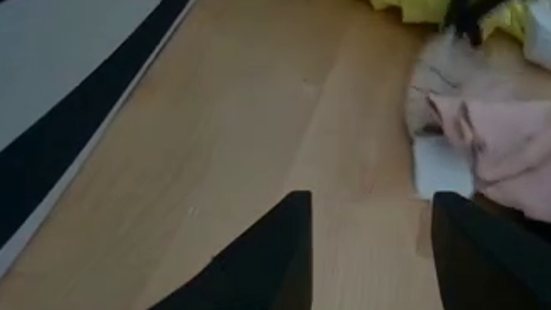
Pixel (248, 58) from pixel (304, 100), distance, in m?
Approximately 0.058 m.
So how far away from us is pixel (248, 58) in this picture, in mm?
Somewhere near 419 mm.
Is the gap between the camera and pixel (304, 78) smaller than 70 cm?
Yes.
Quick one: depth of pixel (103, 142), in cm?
The depth is 33.9 cm.
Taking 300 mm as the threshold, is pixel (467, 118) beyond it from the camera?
Yes.
